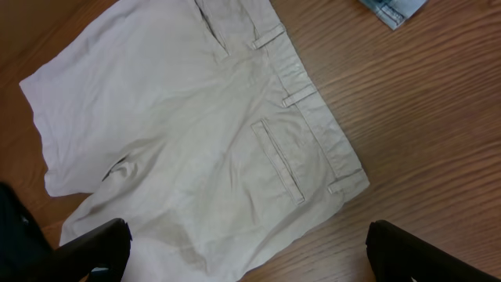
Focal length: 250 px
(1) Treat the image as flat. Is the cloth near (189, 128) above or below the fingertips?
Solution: In the image, the cloth near (189, 128) is above the fingertips.
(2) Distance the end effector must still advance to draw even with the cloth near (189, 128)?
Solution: Along the tool axis, the cloth near (189, 128) sits beyond the tool tip by 34.0 cm.
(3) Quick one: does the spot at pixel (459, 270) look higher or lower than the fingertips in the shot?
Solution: The spot at pixel (459, 270) is lower in the shot.
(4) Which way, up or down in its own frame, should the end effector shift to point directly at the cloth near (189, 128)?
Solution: In the gripper frame, pointing straight at the cloth near (189, 128) requires the gripper to move down.
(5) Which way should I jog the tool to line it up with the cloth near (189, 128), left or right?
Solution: In the photo, the cloth near (189, 128) is found to the left of the gripper.
